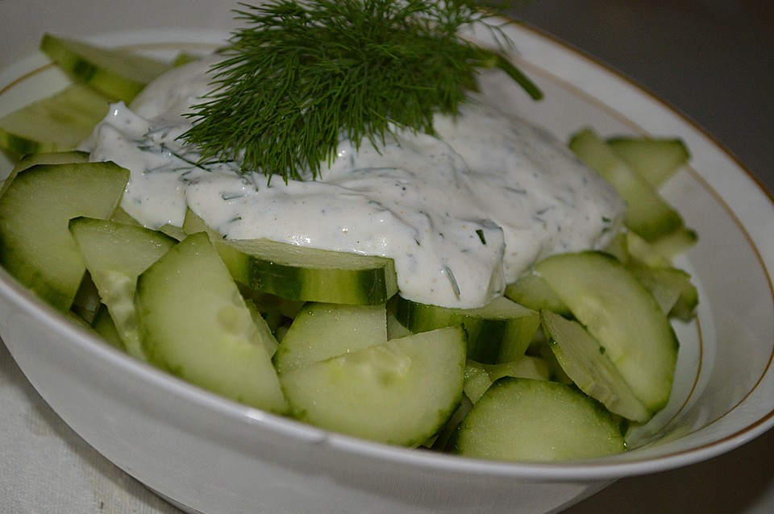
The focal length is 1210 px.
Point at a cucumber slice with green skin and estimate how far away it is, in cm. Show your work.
Position in the image: (302, 269)
Opposite edges: (183, 229), (396, 292)
Size in the image = sqrt((396 - 183)**2 + (292 - 229)**2) = 222 px
Real size ~ 4.2 cm
Depth = focal length * real size / size in the image = 1210 * 4.2 / 222 = 22.9 cm
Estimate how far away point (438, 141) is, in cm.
27.7
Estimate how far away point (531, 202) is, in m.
0.275
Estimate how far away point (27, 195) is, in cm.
23.6
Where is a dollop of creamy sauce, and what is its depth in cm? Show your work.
Position in the image: (378, 192)
Opposite edges: (92, 156), (620, 225)
Size in the image = sqrt((620 - 92)**2 + (225 - 156)**2) = 532 px
Real size ~ 11.5 cm
Depth = focal length * real size / size in the image = 1210 * 11.5 / 532 = 26.2 cm
